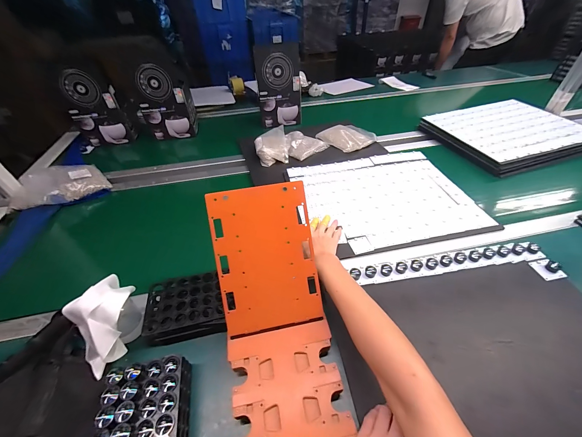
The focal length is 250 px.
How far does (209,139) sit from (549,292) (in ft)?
3.75

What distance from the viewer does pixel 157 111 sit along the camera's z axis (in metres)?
0.94

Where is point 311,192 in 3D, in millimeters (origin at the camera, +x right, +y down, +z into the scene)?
(59, -74, 709)

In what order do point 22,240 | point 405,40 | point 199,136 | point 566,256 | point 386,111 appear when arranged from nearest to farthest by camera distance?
point 566,256 < point 22,240 < point 199,136 < point 405,40 < point 386,111

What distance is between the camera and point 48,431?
1.136 feet

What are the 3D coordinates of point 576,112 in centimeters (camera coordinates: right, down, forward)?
(119.2, -44.1, 103.5)

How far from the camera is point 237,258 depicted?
0.40 metres

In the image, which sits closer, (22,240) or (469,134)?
(22,240)

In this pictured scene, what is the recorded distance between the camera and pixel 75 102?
87.7 centimetres

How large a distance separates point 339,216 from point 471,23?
2109 mm

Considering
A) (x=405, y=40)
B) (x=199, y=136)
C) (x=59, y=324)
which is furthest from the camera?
(x=405, y=40)

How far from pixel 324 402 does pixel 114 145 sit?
3.891 feet

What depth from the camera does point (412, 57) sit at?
7.352 ft

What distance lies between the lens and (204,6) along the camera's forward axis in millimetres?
1860

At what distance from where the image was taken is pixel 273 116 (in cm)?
104.1

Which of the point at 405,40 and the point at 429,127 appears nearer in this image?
the point at 429,127

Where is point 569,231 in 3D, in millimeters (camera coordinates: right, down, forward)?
(661, 30, 588)

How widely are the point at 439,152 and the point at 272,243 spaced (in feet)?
2.42

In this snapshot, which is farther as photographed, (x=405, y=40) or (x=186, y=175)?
(x=405, y=40)

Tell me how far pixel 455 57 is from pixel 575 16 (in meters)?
0.67

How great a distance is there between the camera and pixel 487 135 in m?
0.86

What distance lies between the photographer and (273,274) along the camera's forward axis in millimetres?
410

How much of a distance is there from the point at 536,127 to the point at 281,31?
195.7cm
